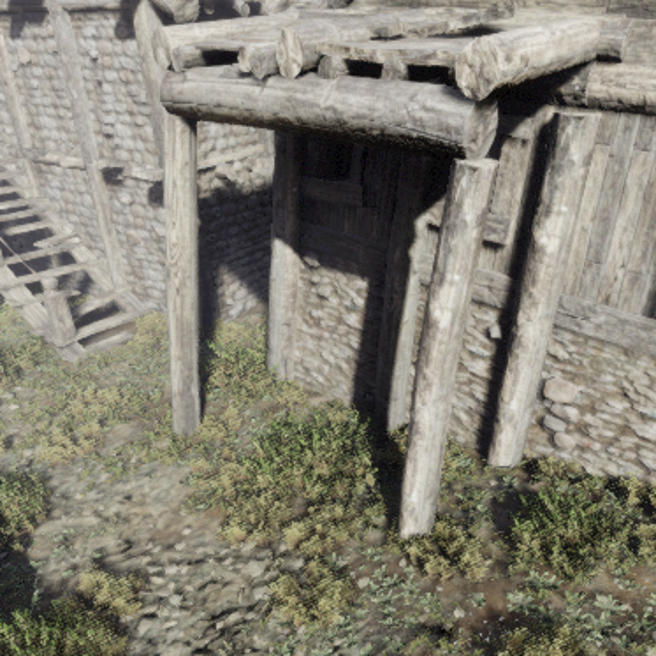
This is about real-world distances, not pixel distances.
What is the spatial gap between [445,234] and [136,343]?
931 cm

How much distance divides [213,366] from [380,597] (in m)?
6.08

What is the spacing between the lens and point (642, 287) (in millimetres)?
6154

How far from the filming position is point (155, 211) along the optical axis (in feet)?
42.3

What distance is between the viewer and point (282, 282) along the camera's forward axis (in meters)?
10.1

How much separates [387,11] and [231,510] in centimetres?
693

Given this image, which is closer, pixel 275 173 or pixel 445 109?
pixel 445 109

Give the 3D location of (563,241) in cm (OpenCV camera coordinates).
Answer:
(281, -100, 653)

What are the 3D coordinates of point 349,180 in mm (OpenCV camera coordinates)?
(393, -2211, 9116)

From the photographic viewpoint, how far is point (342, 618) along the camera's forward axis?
220 inches

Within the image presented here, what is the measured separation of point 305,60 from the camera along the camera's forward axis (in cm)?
620

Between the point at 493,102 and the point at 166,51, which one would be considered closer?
the point at 493,102

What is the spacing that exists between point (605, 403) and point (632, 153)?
9.56ft

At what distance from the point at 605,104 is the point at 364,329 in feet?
15.4

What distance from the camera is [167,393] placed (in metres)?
11.2

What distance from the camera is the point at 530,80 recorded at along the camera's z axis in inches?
207

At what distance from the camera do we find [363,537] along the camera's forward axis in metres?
6.81

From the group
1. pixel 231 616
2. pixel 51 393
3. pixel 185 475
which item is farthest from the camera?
pixel 51 393

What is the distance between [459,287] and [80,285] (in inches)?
500

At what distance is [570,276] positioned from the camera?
6.75m

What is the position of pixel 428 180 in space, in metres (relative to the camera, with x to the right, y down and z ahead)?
(1.39, -1.92, 7.74)

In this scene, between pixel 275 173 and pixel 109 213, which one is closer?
pixel 275 173

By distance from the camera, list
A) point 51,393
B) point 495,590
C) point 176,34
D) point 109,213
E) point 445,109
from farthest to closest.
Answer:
point 109,213
point 51,393
point 176,34
point 495,590
point 445,109
